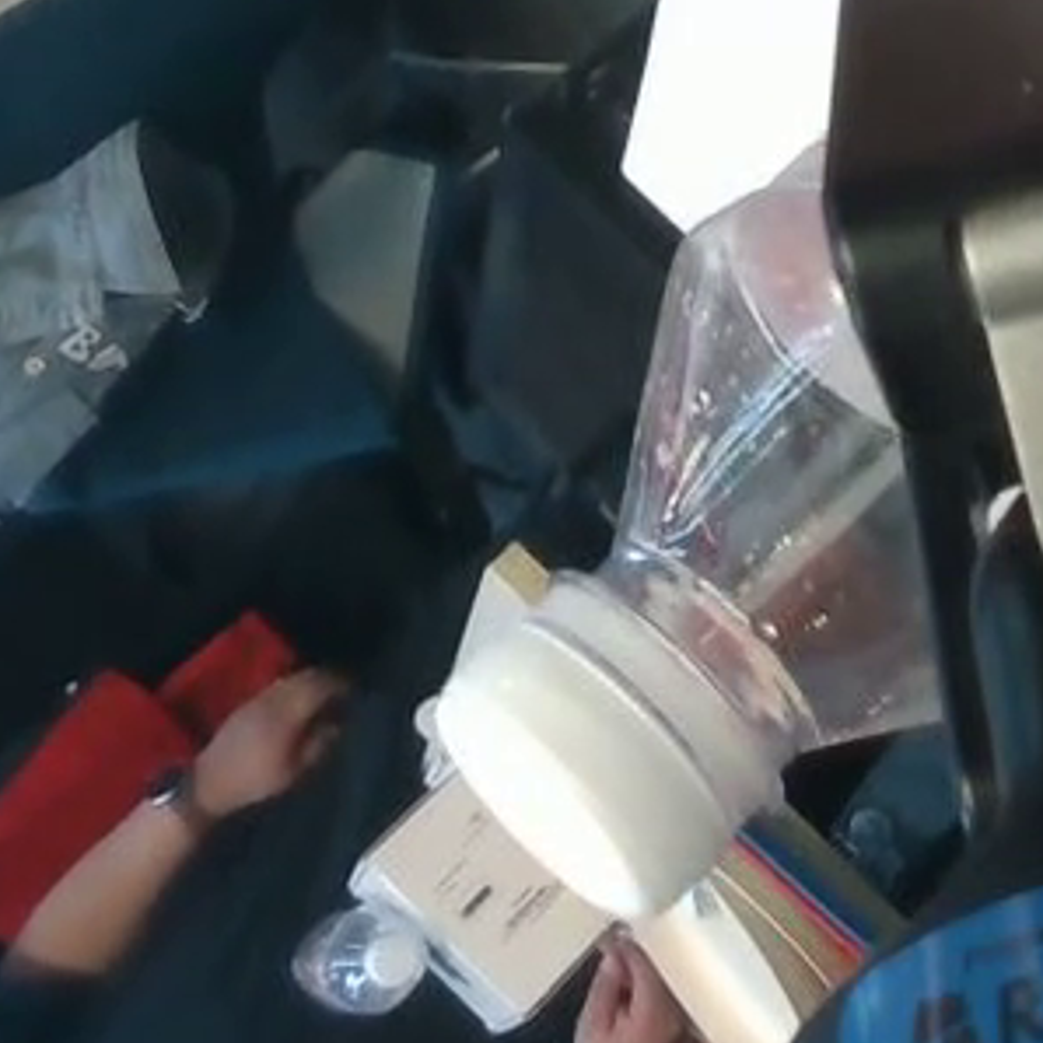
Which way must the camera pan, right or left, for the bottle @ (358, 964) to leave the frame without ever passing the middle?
right

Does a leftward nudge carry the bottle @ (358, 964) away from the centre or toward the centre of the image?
away from the centre

